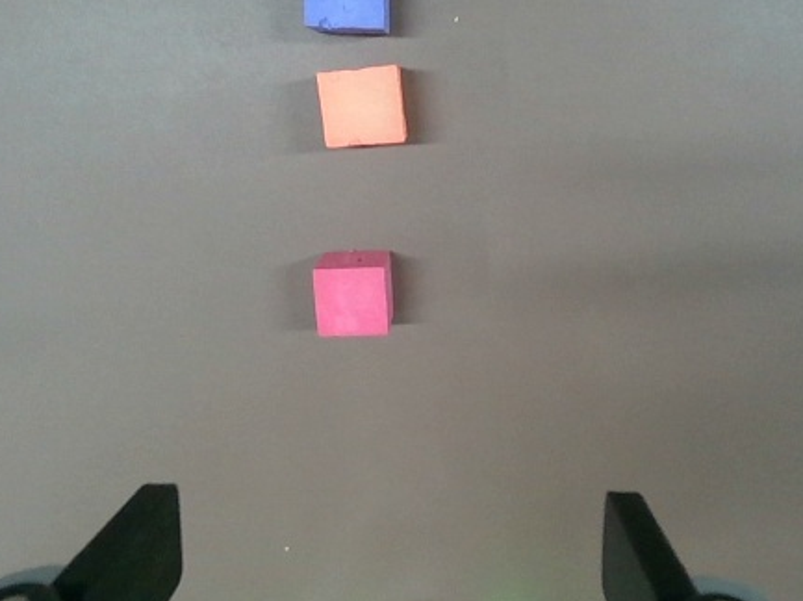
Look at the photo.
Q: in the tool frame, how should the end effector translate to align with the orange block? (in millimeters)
51 left and 152 up
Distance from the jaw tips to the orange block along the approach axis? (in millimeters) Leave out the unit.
410
